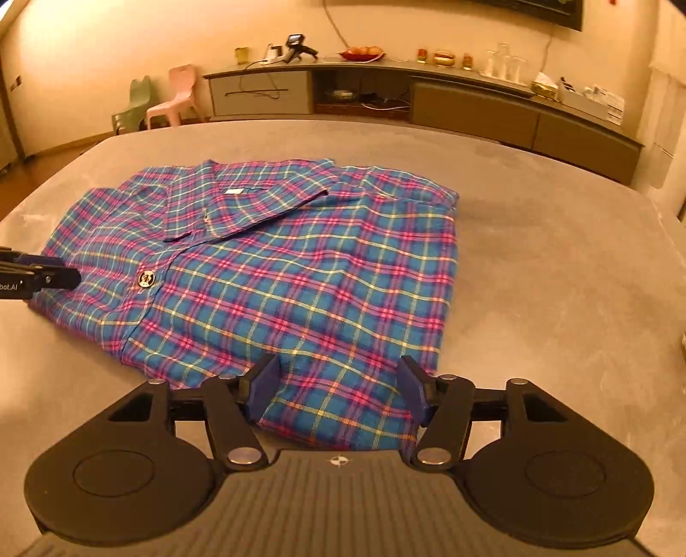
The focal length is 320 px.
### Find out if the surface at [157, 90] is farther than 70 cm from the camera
yes

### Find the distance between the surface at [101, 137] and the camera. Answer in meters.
Looks like 2.147 m.

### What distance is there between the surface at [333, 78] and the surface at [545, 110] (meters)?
approx 1.072 m

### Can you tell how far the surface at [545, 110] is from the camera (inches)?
Approximately 41.3 in.

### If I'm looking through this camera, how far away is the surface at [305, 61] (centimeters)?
About 127.3 cm from the camera.

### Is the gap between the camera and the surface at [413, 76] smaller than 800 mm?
no

